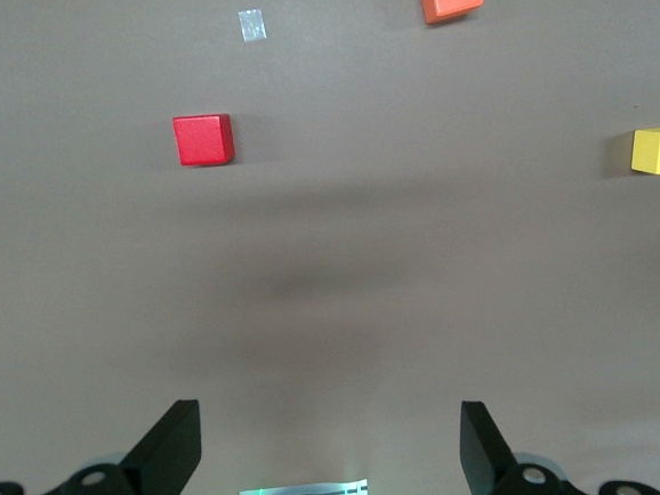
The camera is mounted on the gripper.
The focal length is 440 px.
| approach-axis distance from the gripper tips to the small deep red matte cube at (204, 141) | 12.2 inches |
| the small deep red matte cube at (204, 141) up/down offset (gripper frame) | up 5.6 inches |
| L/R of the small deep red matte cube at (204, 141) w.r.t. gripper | left |
